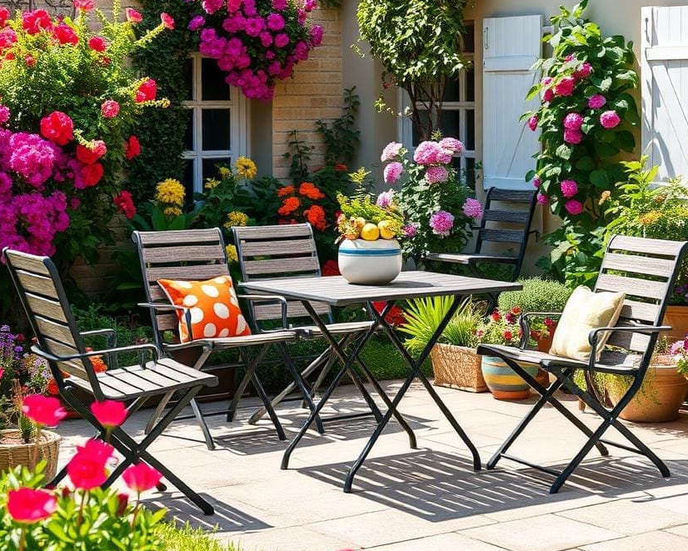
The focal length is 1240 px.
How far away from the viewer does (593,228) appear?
8089 millimetres

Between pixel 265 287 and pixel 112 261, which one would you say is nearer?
pixel 265 287

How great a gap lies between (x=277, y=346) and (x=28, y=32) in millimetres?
2716

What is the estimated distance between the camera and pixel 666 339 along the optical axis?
6789mm

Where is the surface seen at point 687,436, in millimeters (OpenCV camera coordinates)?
(1725, 807, 6244)

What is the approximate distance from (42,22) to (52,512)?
18.8 feet

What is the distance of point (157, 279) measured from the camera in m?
6.44

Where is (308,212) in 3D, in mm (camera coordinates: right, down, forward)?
(-259, -458, 9080)

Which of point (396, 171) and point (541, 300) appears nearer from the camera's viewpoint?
point (541, 300)

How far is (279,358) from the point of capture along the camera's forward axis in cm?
745

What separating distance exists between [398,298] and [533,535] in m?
1.22

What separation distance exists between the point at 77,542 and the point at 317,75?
307 inches

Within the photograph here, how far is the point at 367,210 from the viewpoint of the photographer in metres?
5.83

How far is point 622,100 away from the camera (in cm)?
780

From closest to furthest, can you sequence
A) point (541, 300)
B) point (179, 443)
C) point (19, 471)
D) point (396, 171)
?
point (19, 471) < point (179, 443) < point (541, 300) < point (396, 171)

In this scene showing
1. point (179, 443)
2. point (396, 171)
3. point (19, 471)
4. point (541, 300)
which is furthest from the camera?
point (396, 171)

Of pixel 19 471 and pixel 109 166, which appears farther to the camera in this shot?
pixel 109 166

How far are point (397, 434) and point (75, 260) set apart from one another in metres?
3.24

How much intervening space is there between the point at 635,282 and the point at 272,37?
4494 millimetres

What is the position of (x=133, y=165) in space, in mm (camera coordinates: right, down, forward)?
(-1536, -803, 9047)

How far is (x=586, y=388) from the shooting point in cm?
642

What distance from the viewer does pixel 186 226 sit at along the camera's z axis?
28.7ft

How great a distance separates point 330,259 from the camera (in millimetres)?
9257
